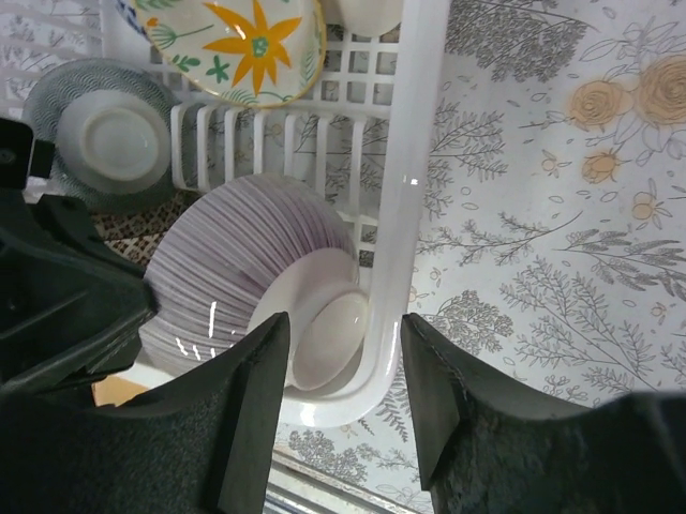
What depth would a depth sensor at the camera report for the flower bowl at (230, 43)? No need to be exact.

Roughly 30 cm.

Does the spot at pixel (417, 79) lie farther from the camera than the spot at pixel (412, 381)? Answer yes or no.

Yes.

Guess how far the spot at pixel (606, 301) is from the lens. No need to be exact.

Roughly 29 cm.

does the spot at pixel (479, 362) exceed 20 cm in distance from the camera
Answer yes or no.

No.

How far into the scene is the spot at pixel (502, 285), counting from the camera? No need to be exact.

Roughly 31 cm.

The spot at pixel (30, 212) and the spot at pixel (641, 196): which one is nearer to the camera?

The spot at pixel (30, 212).

